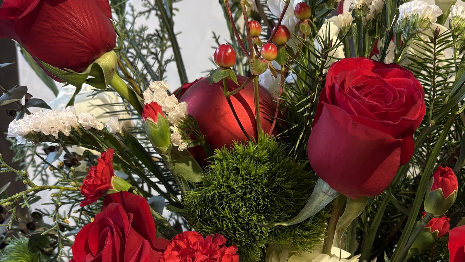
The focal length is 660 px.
Width across the green dianthus ball at (255,199), please. In m, please. Round it. Answer in JSON. -> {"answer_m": 0.07}
depth from camera for the green dianthus ball at (255,199)
In m, please. Round it. Answer in JSON. -> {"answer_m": 0.35}
